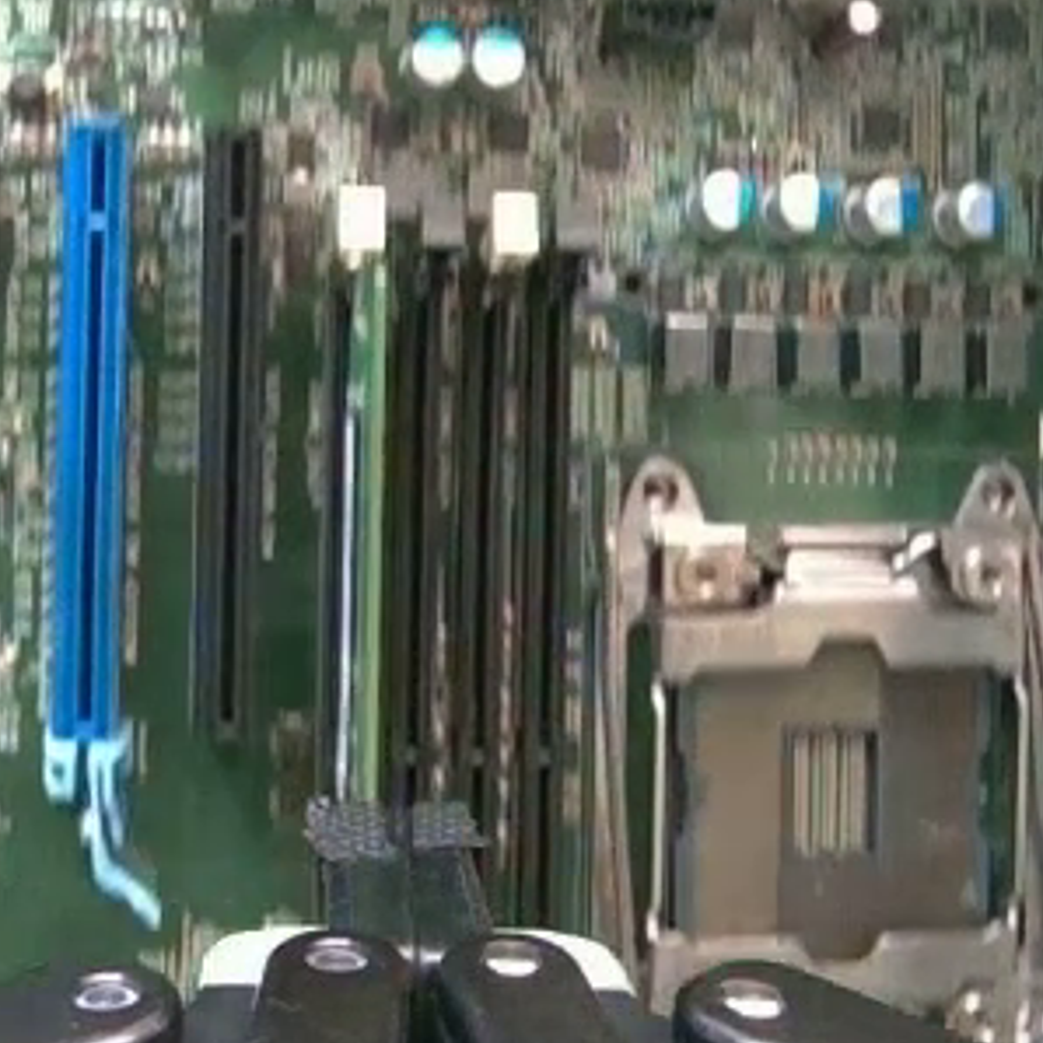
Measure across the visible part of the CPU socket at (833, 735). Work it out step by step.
Physical size ≈ 6.2 cm
Endpoints: (652, 740), (1027, 730)
Apparent size = √((1027 − 652)² + (740 − 730)²) = 375 px
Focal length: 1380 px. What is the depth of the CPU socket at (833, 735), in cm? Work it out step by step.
Distance from the camera = focal length × physical size / apparent size = 1380 × 6.2 / 375 = 22.8 cm
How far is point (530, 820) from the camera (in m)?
0.210
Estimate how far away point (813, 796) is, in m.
0.214
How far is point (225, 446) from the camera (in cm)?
20.7
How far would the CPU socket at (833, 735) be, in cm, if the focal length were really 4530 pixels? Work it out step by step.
Distance from the camera = focal length × physical size / apparent size = 4530 × 6.2 / 375 = 74.9 cm
